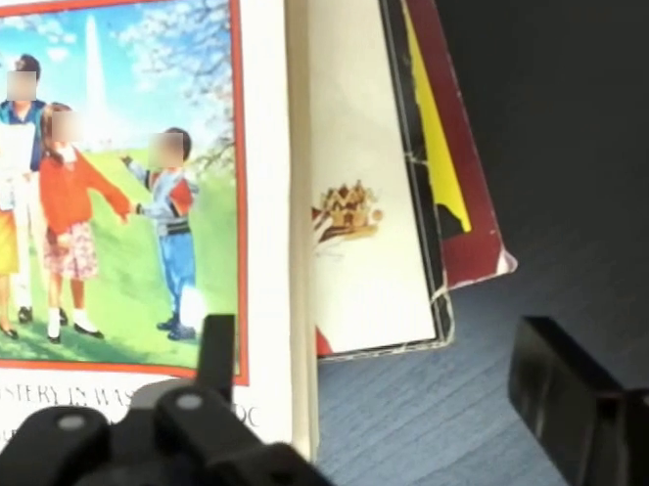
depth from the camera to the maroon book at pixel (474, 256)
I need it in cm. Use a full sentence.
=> The maroon book at pixel (474, 256) lies at roughly 25.0 cm from the camera.
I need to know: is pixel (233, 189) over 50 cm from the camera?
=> no
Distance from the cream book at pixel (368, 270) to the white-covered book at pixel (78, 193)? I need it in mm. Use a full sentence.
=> Measured point to point, the white-covered book at pixel (78, 193) and the cream book at pixel (368, 270) are 99 mm apart.
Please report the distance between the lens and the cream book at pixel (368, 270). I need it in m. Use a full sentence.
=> From the lens, the cream book at pixel (368, 270) is about 0.238 m away.
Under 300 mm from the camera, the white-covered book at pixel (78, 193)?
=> yes
